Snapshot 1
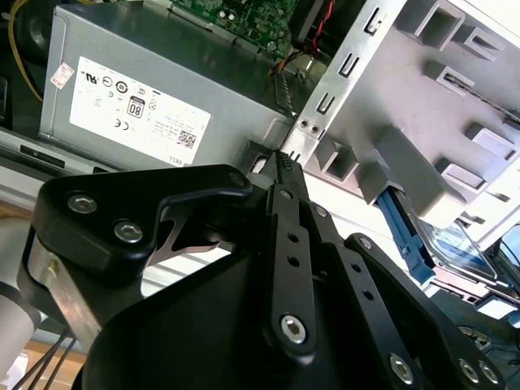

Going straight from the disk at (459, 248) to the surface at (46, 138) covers 34.6 centimetres.
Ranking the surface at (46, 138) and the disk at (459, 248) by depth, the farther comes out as the disk at (459, 248).
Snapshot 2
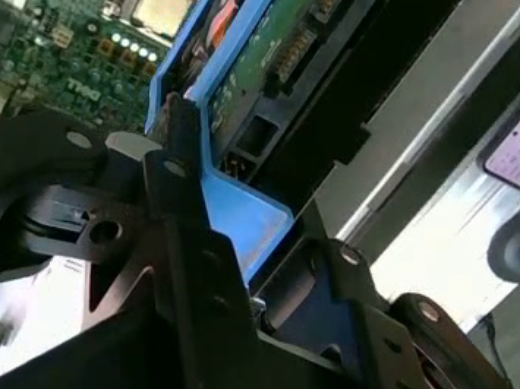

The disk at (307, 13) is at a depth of 12.8 centimetres.
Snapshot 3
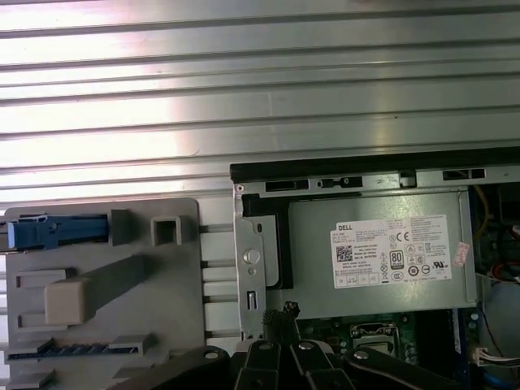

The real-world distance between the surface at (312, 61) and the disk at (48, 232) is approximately 31.5 centimetres.
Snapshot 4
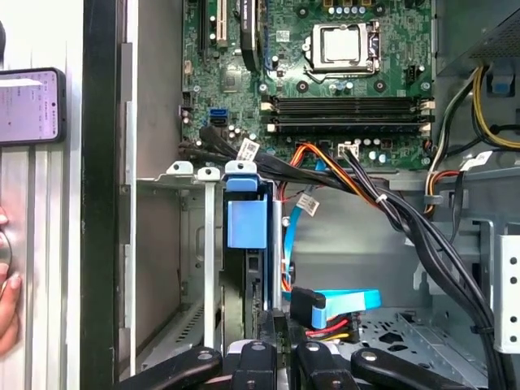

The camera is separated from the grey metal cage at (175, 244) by 31.5 centimetres.
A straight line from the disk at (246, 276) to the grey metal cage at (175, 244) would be 15.3 centimetres long.
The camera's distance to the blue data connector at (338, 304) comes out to 14.6 centimetres.
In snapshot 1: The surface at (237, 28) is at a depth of 29.1 centimetres.
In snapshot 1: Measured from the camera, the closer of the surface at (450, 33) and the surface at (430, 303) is the surface at (430, 303).
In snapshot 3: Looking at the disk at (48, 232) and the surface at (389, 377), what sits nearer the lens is the surface at (389, 377).
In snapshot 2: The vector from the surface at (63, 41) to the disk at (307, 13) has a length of 31.7 centimetres.
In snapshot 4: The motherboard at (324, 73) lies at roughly 31.3 centimetres from the camera.
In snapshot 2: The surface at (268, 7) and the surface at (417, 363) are 9.1 centimetres apart.
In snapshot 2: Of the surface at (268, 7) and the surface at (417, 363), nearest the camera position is the surface at (417, 363).
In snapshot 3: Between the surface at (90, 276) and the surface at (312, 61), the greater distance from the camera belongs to the surface at (312, 61).
